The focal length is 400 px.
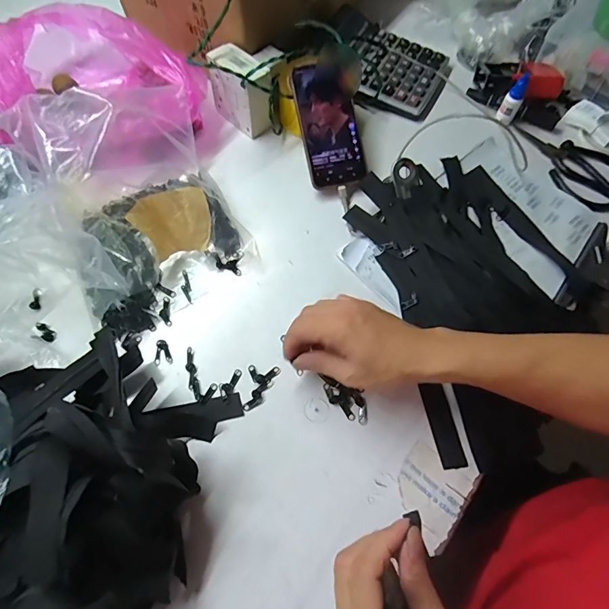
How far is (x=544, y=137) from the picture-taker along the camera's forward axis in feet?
1.962

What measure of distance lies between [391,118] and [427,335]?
0.406m

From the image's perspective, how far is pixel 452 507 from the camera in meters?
0.373

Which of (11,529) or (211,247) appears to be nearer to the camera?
(11,529)

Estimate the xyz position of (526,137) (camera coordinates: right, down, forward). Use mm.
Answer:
(327, -246, 590)

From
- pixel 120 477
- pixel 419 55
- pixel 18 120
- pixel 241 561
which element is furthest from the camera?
pixel 419 55

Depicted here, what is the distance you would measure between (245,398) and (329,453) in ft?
0.328

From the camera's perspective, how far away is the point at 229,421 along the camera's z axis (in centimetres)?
40.5

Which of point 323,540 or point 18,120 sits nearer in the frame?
point 323,540

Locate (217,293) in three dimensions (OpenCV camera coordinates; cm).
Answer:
(-10.3, -1.3, 47.5)

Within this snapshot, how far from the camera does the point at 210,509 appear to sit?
0.370m

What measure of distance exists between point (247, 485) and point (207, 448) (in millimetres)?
52

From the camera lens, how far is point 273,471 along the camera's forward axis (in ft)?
1.259

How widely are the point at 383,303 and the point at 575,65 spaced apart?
0.501 m

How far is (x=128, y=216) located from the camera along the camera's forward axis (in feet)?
1.389

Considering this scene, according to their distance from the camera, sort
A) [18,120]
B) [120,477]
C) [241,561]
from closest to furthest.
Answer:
[120,477]
[241,561]
[18,120]

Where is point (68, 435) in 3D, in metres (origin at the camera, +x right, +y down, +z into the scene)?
(-0.175, 0.097, 0.297)

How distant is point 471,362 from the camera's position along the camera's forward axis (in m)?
0.332

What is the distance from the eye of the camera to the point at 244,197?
53.6cm

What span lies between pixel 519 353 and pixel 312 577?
26.2 cm

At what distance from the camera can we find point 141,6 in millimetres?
593

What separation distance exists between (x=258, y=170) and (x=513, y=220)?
1.132 feet

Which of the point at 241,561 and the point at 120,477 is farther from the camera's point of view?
the point at 241,561
